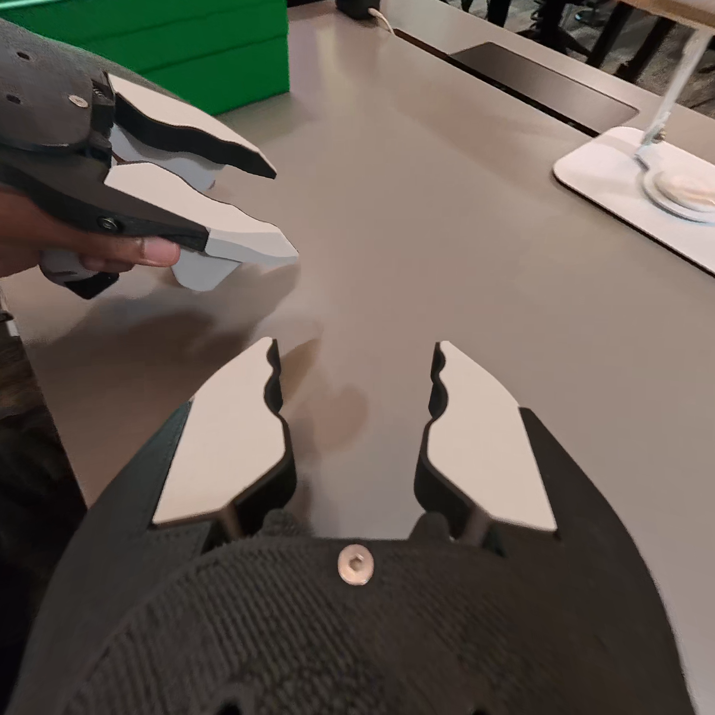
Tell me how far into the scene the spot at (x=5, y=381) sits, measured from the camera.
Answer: 92.5 centimeters.
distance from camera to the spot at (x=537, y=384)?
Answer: 20.7 centimeters.
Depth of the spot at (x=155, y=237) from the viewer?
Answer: 14.6 centimeters.
